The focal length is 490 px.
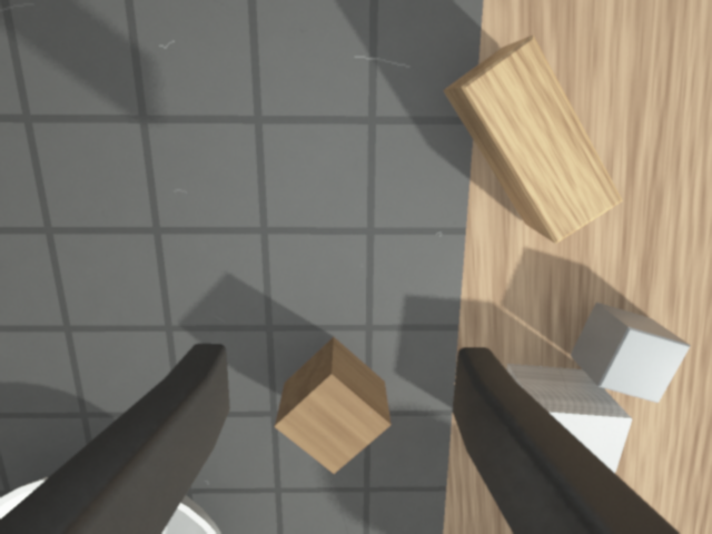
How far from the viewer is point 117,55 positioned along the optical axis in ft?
0.596

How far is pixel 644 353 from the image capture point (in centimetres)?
19.3

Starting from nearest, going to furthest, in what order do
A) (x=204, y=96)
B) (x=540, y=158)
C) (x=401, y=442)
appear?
(x=540, y=158)
(x=204, y=96)
(x=401, y=442)

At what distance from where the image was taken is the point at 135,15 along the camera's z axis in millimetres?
178

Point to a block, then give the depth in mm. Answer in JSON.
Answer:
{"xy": [533, 140], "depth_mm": 162}

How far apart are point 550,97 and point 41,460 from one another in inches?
10.63

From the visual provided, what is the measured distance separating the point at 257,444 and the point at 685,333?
20.4 cm

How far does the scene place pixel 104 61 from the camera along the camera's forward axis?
0.182 m

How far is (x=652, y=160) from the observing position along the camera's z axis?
0.198m

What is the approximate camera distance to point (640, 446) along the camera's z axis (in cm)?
24.0

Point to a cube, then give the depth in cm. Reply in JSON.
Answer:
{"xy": [333, 406], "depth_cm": 19.2}

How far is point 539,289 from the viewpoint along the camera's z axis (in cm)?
21.4

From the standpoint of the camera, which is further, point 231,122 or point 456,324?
point 456,324

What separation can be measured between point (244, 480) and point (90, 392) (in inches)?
3.28

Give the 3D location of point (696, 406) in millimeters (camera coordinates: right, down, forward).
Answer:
(162, 66, 233)

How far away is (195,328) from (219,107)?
9.4 cm

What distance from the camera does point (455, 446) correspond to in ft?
0.780

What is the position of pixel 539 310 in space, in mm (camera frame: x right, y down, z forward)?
(81, 19, 217)

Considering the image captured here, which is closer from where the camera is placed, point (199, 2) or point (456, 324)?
point (199, 2)
